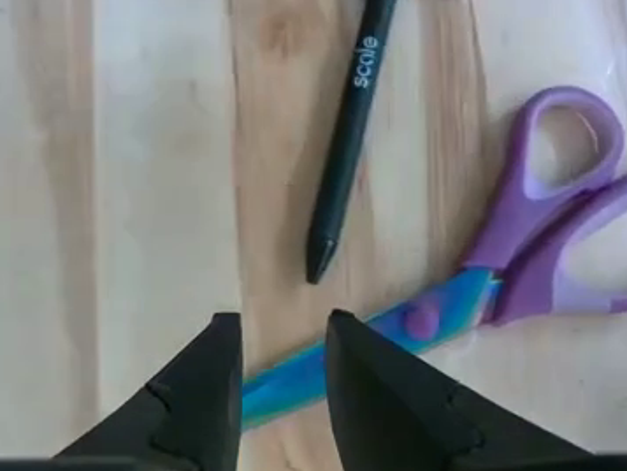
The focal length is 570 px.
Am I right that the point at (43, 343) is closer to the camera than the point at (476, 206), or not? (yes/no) Yes
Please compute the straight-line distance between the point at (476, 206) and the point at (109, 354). About 124 millimeters
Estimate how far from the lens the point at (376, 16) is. About 197 millimeters
